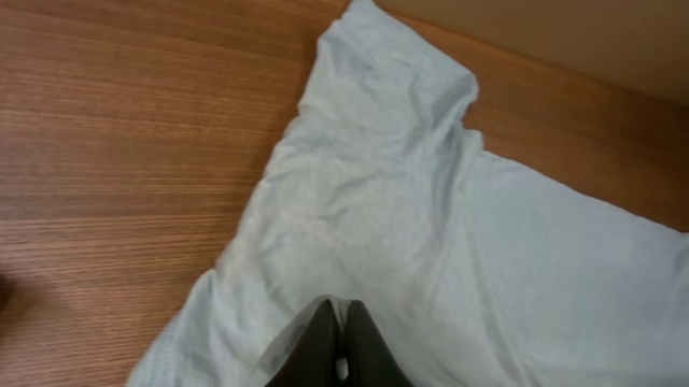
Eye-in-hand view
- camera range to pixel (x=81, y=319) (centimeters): 18.8
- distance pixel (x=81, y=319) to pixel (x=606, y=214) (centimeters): 51.9
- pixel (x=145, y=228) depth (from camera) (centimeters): 21.5
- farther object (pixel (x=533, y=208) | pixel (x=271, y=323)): pixel (x=533, y=208)
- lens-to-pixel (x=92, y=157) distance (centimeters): 21.5
